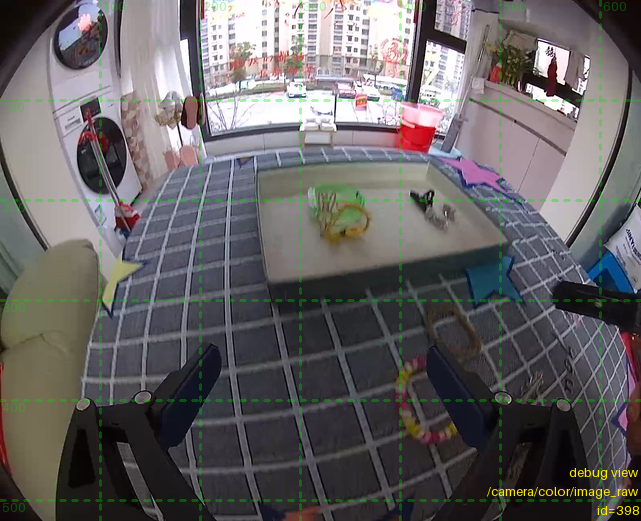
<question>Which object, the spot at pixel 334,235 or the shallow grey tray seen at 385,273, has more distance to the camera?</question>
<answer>the spot at pixel 334,235</answer>
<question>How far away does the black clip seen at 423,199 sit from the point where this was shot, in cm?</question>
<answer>31.4 cm</answer>
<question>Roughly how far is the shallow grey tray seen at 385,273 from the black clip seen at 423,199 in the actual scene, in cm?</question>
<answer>16.9 cm</answer>
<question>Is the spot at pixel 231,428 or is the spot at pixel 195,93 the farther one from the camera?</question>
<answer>the spot at pixel 195,93</answer>
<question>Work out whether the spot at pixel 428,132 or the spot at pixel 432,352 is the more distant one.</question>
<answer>the spot at pixel 428,132</answer>
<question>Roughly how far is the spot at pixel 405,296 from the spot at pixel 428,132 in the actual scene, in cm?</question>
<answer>191.9 cm</answer>
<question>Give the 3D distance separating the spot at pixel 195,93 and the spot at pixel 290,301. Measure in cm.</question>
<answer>205.5 cm</answer>
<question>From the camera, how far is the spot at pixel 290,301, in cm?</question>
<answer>20.9 cm</answer>
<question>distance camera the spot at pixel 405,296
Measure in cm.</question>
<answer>22.7 cm</answer>
